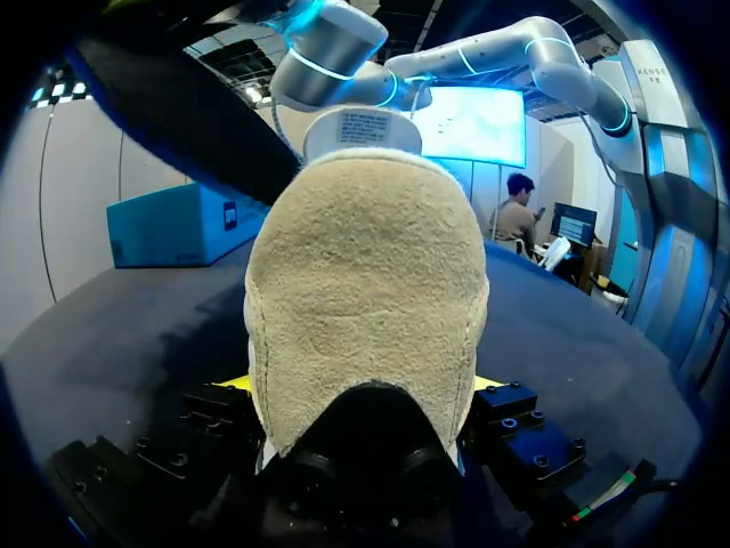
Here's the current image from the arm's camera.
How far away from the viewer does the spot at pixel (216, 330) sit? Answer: 185 millimeters.
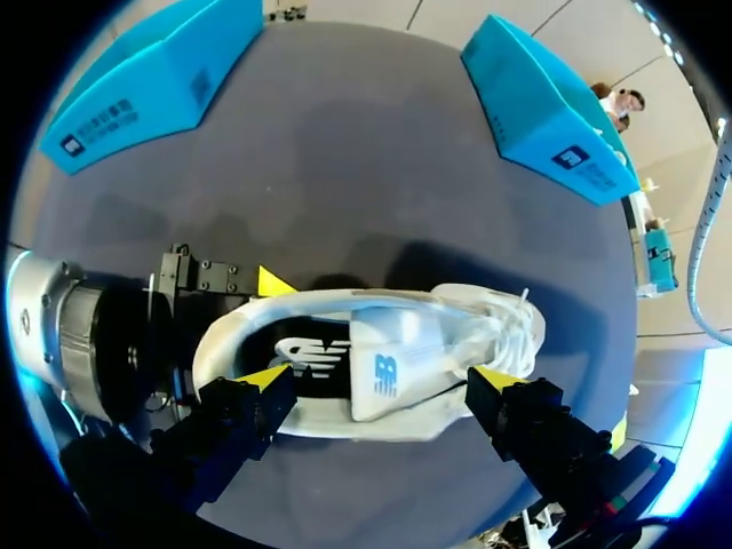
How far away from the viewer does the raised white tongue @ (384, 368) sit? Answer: 122 millimeters.
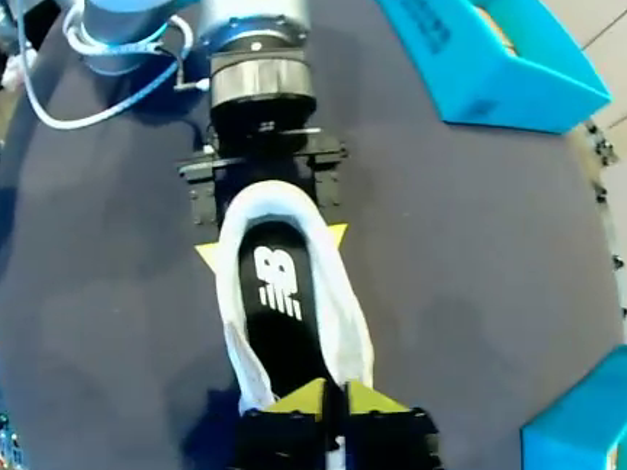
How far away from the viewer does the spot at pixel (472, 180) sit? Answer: 338 millimeters.
